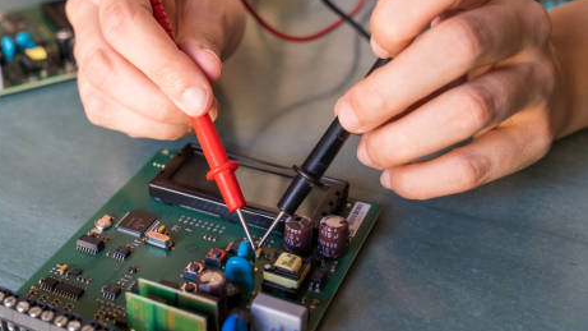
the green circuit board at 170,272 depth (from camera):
38.5cm
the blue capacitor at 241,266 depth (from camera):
37.5cm
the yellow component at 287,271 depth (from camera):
37.1cm
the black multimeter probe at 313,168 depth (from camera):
39.9cm
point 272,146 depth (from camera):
46.8cm
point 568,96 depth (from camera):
44.9cm
